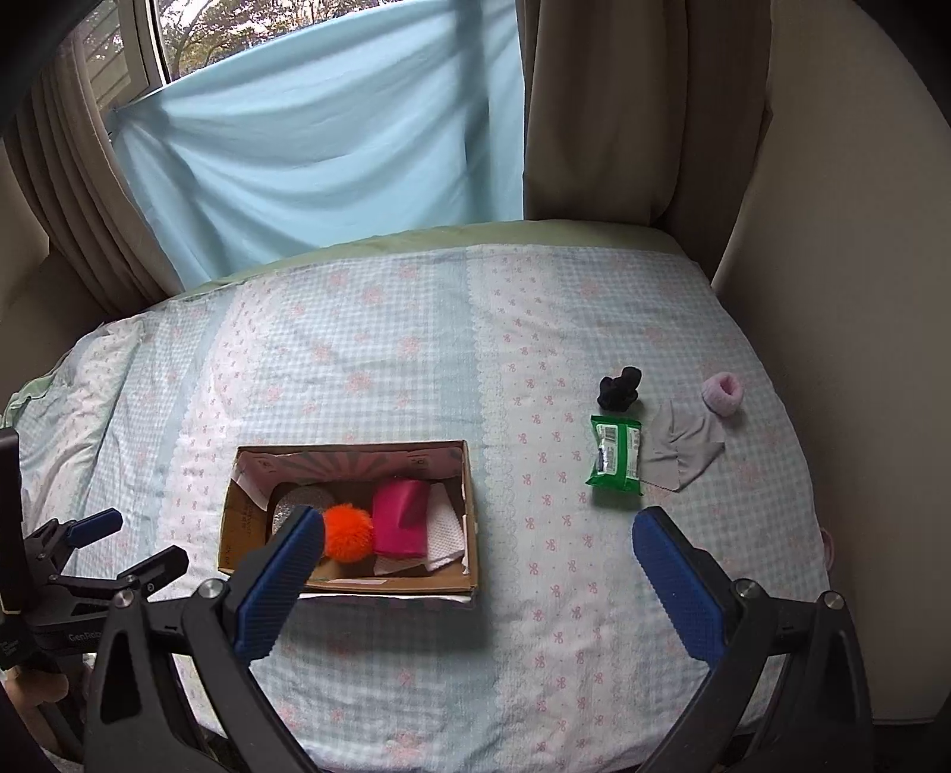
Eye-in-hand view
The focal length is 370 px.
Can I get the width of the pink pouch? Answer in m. 0.066 metres.
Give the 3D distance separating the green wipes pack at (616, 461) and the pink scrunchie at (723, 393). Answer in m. 0.204 metres.
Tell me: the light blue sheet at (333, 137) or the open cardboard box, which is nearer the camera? The open cardboard box.
